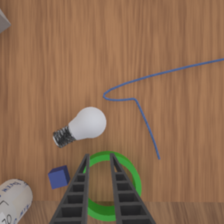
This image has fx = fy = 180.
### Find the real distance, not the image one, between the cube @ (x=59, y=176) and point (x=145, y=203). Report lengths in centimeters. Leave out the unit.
13.5

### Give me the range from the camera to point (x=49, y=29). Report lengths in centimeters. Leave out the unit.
25.9

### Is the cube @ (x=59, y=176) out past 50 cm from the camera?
no

